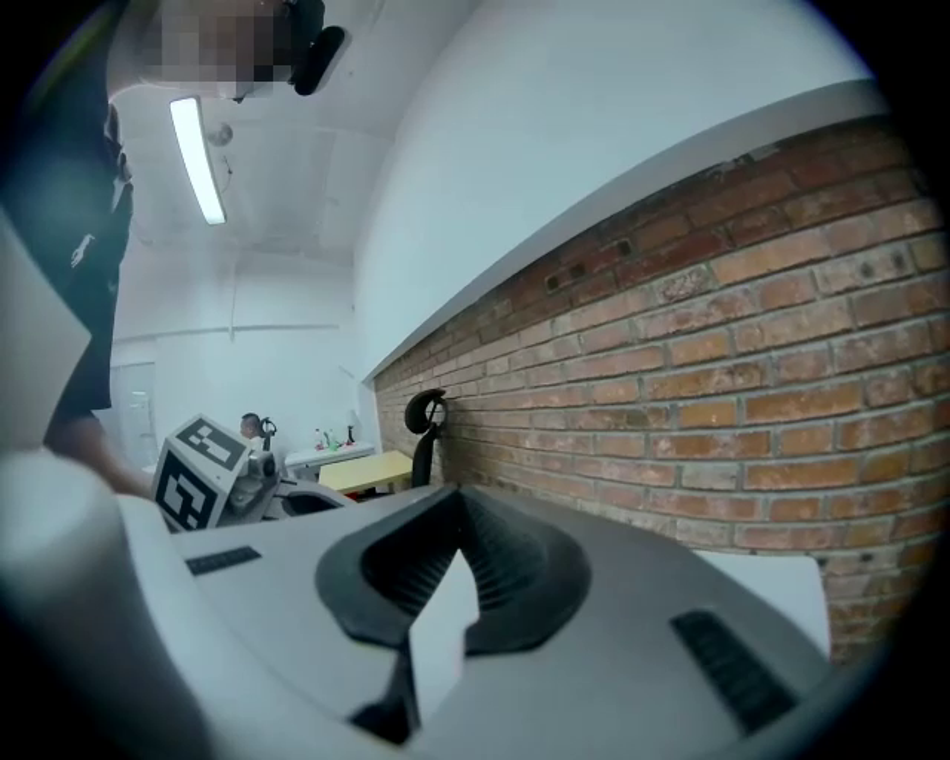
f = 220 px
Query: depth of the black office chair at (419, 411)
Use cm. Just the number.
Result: 75.3
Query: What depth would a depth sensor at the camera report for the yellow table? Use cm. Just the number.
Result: 113.8
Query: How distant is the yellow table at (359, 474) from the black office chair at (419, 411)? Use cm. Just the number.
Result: 73.5
